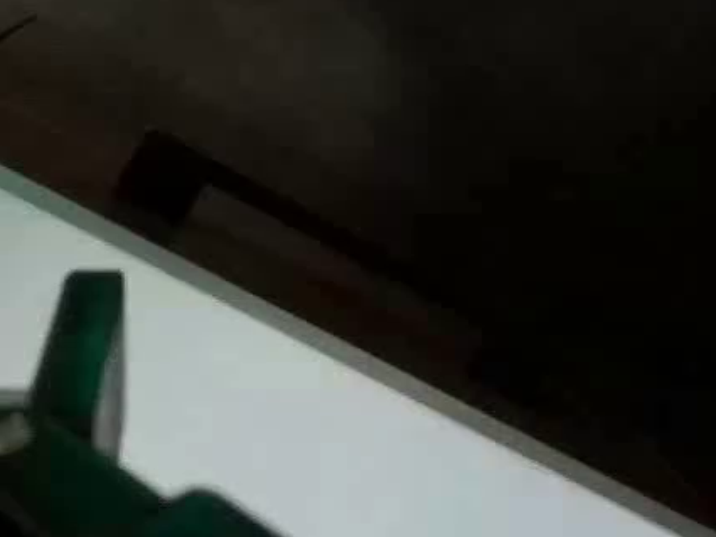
**Question:** Where along the depth axis is pixel column 192, row 86, counting from the camera? In cm, please.
**Answer:** 128.9

**Question:** Where along the depth axis is pixel column 69, row 420, counting from the camera? In cm, please.
**Answer:** 12.4

**Question:** Where along the depth axis is pixel column 229, row 379, counting from the camera? In cm, please.
**Answer:** 44.2

